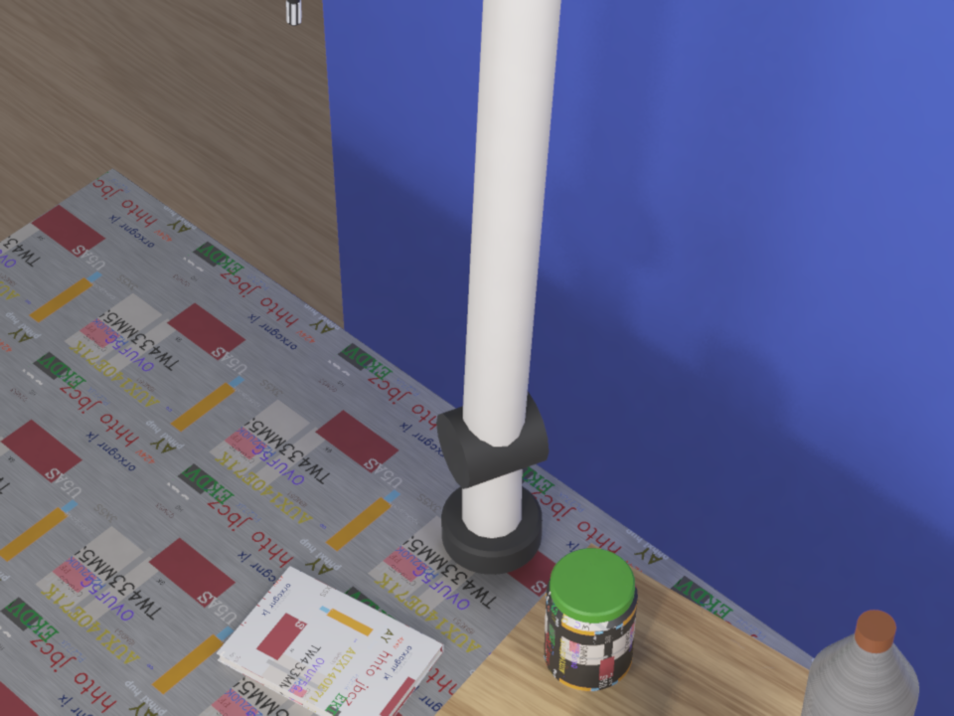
The z-distance from the camera to the book at pixel x=329, y=650 is 206 cm.
The estimated depth of the spot at pixel x=295, y=445 from the camera is 224 cm.
From the camera, the spot at pixel x=908, y=611 is more distant than the jar at pixel x=590, y=620 by 58 cm.
The spot at pixel x=501, y=480 has a depth from the camera of 206 cm.
The distance from the camera to the spot at pixel x=630, y=511 is 284 cm.
The camera is separated from the spot at pixel x=335, y=593 by 210 cm.
The distance from the camera to the spot at pixel x=502, y=117 is 168 cm.
